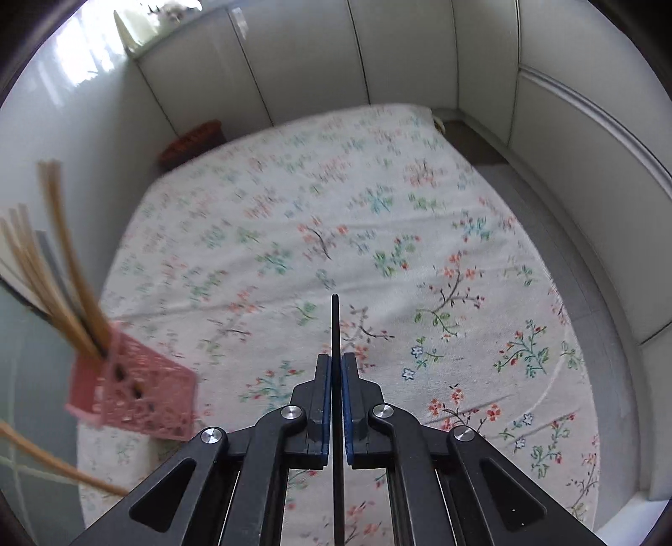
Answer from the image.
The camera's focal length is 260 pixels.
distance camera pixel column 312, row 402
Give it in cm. 8.7 centimeters.
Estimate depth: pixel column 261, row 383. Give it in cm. 19.2 centimeters.
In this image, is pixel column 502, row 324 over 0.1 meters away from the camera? Yes.
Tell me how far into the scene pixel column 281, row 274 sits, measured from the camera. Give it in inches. 9.6 inches.
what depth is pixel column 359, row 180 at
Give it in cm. 28.9 centimeters.
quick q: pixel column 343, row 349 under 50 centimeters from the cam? Yes.
